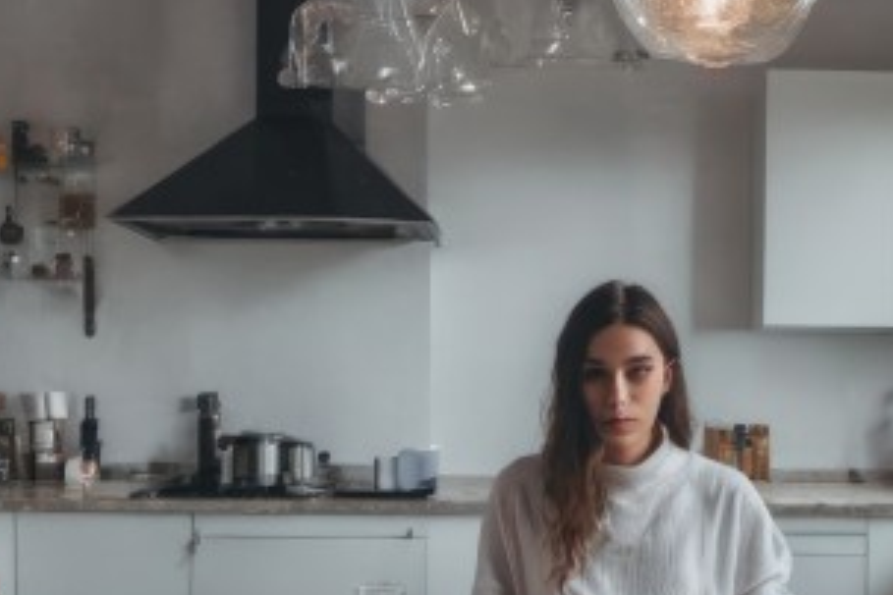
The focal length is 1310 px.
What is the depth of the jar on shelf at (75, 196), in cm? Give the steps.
Endpoints: (78, 169), (78, 230)
Real size: about 20.0 cm
Apparent size = 230 - 169 = 61 px
Distance = focal length * real size / apparent size = 1310 * 20.0 / 61 = 429.5 cm
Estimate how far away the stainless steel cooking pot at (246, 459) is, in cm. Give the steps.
Endpoints: (218, 455), (282, 455)
Real size: about 19.8 cm
Apparent size = 282 - 218 = 64 px
Distance = focal length * real size / apparent size = 1310 * 19.8 / 64 = 405.3 cm
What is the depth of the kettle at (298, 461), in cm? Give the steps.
Endpoints: (299, 438), (299, 491)
Real size: about 16.9 cm
Apparent size = 491 - 438 = 53 px
Distance = focal length * real size / apparent size = 1310 * 16.9 / 53 = 417.7 cm
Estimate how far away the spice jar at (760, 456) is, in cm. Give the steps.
Endpoints: (758, 422), (758, 482)
Real size: about 19.8 cm
Apparent size = 482 - 422 = 60 px
Distance = focal length * real size / apparent size = 1310 * 19.8 / 60 = 432.3 cm
